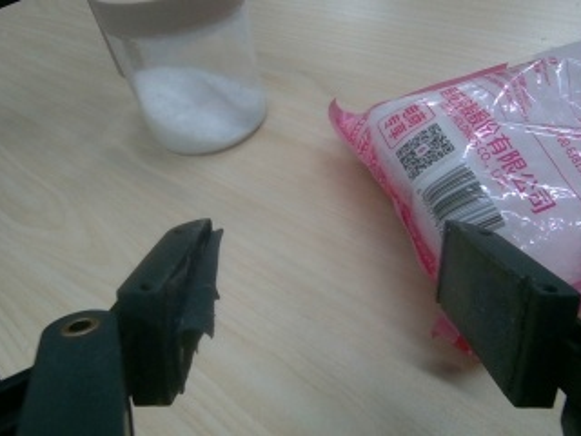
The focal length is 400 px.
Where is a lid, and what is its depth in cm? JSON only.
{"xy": [131, 19], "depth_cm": 18.5}
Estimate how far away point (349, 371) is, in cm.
15.0
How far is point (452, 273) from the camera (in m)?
0.092
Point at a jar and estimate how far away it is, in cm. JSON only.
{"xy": [178, 42], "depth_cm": 19.3}
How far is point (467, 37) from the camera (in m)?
0.311
